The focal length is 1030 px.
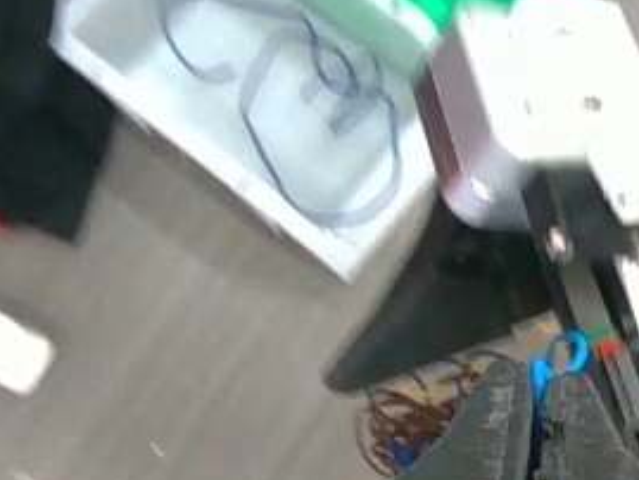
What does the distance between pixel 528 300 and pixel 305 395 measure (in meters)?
0.248

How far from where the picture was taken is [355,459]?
53.4cm

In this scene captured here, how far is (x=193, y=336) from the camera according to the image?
0.559m

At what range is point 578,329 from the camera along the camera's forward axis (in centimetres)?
22.9

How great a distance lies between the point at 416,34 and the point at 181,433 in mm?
235

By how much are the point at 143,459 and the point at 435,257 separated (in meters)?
0.297

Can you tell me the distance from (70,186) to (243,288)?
0.333 feet

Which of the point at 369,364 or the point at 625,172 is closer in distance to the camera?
the point at 625,172

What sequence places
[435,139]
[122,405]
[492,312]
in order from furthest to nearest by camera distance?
[122,405], [492,312], [435,139]

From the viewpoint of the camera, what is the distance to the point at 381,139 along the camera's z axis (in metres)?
0.563

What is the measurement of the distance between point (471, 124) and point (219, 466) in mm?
379

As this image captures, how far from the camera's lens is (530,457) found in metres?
0.103

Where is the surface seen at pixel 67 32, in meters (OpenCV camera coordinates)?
(-0.113, -0.097, 0.517)

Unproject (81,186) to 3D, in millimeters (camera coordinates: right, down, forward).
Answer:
(-118, -27, 571)

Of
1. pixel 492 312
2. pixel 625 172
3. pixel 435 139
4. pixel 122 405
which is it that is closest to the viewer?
pixel 625 172

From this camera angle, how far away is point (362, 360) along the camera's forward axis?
333 millimetres

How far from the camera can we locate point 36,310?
57.3cm

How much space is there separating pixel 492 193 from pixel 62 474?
40.7cm

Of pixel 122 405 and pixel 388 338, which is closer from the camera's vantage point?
pixel 388 338

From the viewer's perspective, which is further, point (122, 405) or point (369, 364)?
point (122, 405)

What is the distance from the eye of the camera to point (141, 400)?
55.6cm

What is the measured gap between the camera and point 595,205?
0.629ft

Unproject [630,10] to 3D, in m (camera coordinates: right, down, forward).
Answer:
(0.176, -0.130, 0.561)
